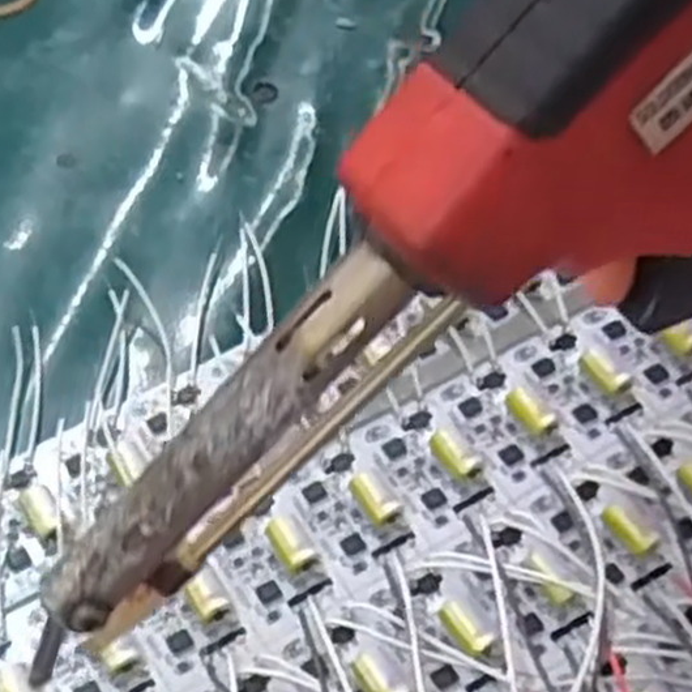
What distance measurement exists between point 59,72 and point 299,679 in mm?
203

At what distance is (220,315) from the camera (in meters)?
0.27

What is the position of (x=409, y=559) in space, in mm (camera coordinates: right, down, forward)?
(14, 49, 237)

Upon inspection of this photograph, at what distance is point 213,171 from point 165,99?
33 mm

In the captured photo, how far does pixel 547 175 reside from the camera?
0.15 metres

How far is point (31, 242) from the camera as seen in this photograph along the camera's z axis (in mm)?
280

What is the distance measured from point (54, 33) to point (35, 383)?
0.13m

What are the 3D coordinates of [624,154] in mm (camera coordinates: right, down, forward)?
(38, -27, 155)

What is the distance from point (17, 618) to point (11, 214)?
0.12 metres

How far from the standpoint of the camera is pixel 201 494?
0.556 feet

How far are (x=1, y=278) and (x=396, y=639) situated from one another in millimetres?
141

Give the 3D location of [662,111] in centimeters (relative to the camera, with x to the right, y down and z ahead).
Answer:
(4.2, -3.2, 15.2)

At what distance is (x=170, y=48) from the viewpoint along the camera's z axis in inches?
12.93

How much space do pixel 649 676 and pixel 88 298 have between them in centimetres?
16.2

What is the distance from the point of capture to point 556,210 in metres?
0.16

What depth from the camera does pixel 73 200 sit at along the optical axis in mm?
291

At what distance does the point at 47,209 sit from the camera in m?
0.29

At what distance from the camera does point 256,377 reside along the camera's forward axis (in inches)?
6.51
